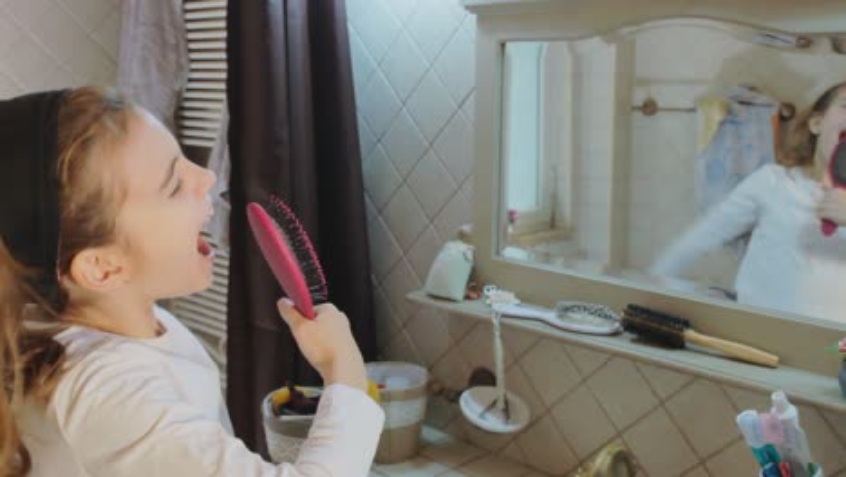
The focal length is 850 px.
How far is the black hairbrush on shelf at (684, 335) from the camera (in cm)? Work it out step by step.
Edge pixels: (621, 318), (779, 362)
True size ≈ 23.8 cm
Apparent size = √((779 − 621)² + (362 − 318)²) = 164 px
Depth = focal length × true size ÷ apparent size = 850 × 23.8 ÷ 164 = 123.4 cm
